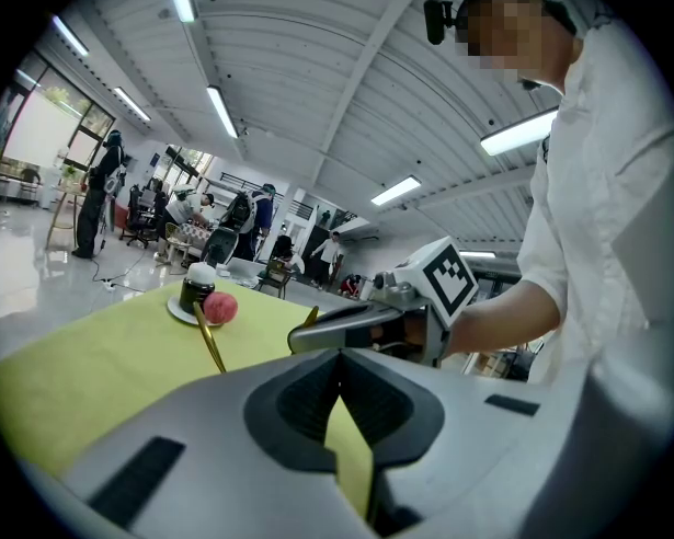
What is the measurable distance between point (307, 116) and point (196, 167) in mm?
4146

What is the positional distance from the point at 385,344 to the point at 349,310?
0.176 feet

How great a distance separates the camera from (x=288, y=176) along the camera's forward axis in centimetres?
331.7

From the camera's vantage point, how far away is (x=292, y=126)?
75.25 inches

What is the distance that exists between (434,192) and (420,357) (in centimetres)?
295.4

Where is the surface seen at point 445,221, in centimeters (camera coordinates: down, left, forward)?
(-97.3, -220.8, 294.6)

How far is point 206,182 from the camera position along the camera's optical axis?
308.7 centimetres

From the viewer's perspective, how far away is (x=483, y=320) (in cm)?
15.4

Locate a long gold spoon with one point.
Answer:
(208, 332)

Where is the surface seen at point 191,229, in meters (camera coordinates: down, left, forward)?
(-0.650, 2.365, 2.134)

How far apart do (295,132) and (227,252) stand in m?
2.203

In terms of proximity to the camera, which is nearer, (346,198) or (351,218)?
(346,198)

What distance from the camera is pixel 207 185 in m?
3.108

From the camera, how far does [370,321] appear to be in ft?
0.445

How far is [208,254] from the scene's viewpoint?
92.1 cm

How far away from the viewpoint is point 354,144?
196.8 cm

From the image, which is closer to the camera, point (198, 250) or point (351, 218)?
point (198, 250)

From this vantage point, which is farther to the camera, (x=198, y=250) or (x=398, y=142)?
(x=198, y=250)
